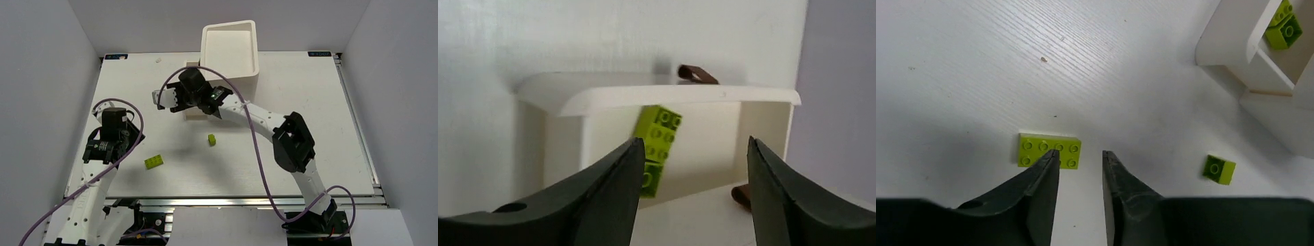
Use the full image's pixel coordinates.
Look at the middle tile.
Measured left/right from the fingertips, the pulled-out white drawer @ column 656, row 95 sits 3.1cm left.
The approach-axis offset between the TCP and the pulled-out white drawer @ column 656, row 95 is 7.5cm.
